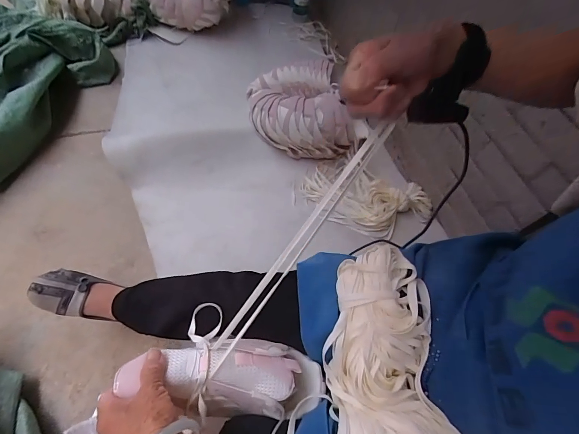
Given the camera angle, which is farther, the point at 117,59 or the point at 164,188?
the point at 117,59

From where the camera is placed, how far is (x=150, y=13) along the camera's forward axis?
4.174 feet

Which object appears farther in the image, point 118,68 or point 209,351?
point 118,68

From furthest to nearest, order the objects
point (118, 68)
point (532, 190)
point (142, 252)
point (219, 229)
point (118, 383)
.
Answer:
point (118, 68)
point (219, 229)
point (142, 252)
point (532, 190)
point (118, 383)

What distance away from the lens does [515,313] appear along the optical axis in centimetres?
27.7

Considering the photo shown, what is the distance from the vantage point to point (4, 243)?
80.7 centimetres

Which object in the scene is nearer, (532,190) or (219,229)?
(532,190)

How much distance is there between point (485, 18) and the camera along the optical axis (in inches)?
39.03

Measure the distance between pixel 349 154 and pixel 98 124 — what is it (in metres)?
0.864

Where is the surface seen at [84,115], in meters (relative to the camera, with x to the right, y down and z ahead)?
(-0.703, -0.345, 1.066)

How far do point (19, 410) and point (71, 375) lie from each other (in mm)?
95

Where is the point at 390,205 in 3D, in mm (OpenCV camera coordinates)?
(280, -30, 893)

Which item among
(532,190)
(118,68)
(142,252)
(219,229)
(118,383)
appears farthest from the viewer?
(118,68)

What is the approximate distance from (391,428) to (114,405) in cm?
28.1

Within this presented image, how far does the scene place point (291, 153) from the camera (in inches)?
38.62

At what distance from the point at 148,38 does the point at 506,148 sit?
1.316 meters

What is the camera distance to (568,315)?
0.787 feet

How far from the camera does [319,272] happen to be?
1.449ft

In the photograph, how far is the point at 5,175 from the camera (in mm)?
857

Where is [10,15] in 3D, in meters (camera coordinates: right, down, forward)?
(-0.963, -0.694, 1.076)

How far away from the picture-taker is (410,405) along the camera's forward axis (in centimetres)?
34.9

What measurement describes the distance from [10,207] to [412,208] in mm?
1132

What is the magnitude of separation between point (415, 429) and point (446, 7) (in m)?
1.070
